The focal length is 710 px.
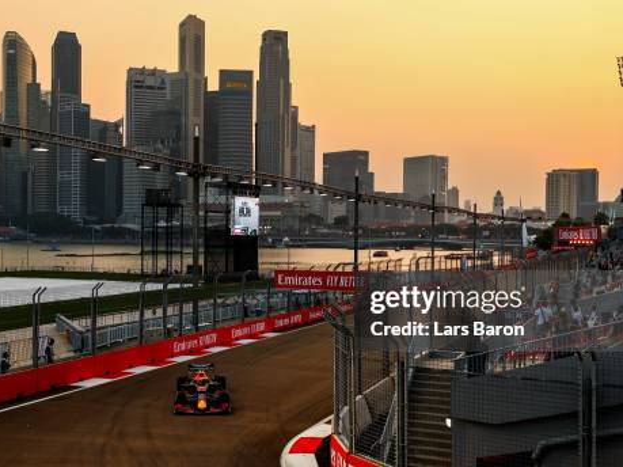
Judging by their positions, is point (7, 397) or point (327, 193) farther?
point (327, 193)

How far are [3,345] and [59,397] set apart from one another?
229 centimetres

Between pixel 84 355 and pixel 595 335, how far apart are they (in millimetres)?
14497

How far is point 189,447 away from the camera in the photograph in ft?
44.0

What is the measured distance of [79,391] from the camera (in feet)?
60.2

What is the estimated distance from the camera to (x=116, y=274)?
73.0 metres

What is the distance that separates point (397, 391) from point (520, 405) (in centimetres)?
170

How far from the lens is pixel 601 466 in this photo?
8133mm

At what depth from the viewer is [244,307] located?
30.6 meters

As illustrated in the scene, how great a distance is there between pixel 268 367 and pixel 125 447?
947cm

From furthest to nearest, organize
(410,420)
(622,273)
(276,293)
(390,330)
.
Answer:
(276,293) → (622,273) → (390,330) → (410,420)

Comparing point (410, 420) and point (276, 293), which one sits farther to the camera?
point (276, 293)

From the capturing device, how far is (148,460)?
12.5 m

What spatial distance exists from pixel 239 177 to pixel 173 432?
32669mm

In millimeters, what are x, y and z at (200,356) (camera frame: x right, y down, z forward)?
(-3903, 4305, 24661)

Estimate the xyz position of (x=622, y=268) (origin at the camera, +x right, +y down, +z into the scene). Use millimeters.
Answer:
(10999, 1227, 25618)

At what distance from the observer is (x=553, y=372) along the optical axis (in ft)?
33.6

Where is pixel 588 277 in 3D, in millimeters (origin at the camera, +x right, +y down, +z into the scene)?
(8156, 1302, 21281)

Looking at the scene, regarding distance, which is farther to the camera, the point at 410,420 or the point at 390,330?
the point at 390,330

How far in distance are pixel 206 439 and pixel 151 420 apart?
6.52 feet

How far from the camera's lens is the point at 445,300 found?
56.2 ft

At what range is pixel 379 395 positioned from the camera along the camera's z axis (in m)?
14.2

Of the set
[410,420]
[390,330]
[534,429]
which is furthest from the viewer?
[390,330]
